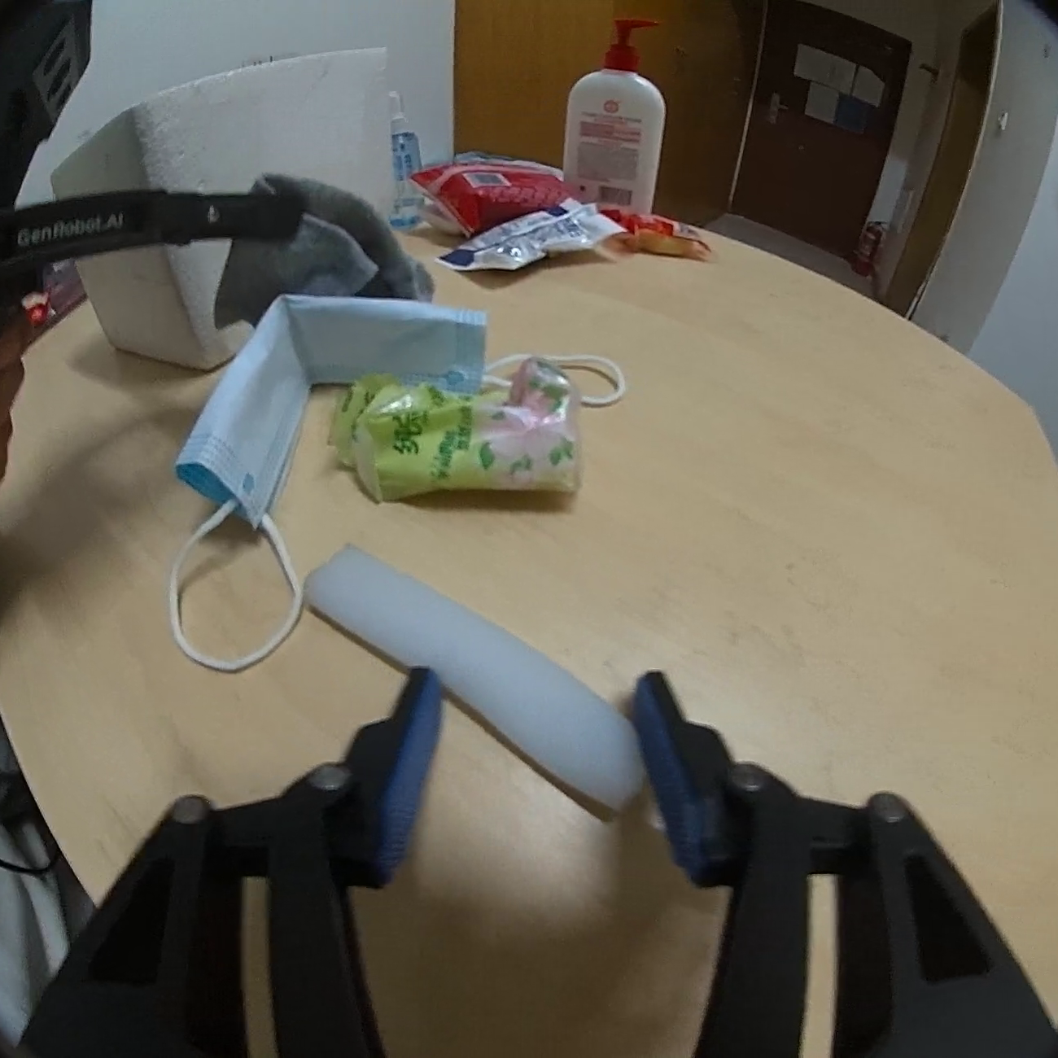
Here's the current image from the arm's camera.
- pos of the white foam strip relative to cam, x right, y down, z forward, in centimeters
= (-1.7, 2.3, 12.7)
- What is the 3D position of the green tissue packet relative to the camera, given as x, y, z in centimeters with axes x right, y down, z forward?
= (-2.1, -3.6, 15.5)
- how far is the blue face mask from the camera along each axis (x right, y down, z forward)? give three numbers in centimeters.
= (-8.1, -8.1, 18.4)
